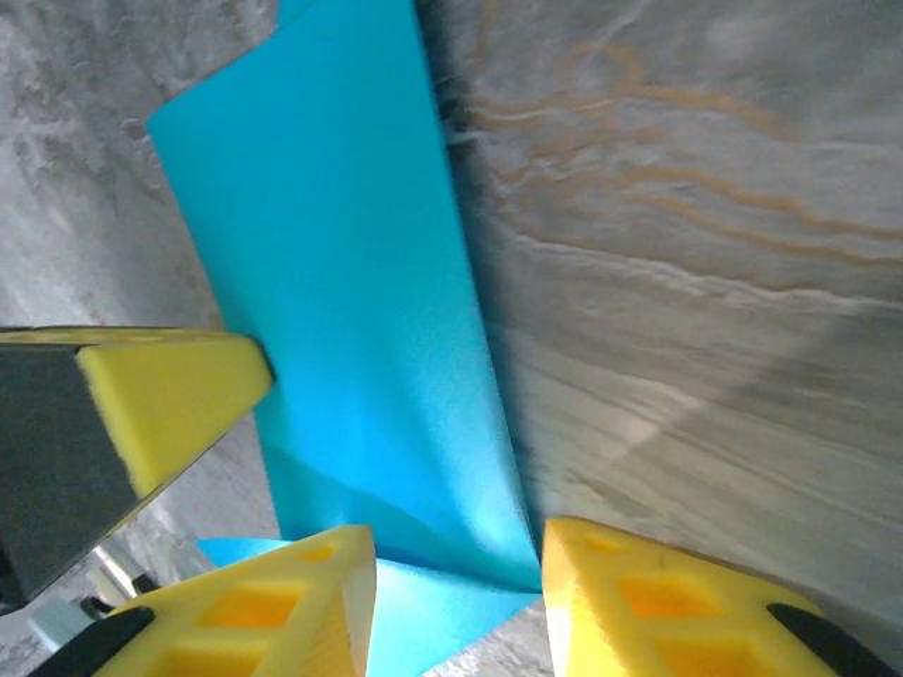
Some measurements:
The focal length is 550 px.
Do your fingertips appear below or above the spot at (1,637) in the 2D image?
above

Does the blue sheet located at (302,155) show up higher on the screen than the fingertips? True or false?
true

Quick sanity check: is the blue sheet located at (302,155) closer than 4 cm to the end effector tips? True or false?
false

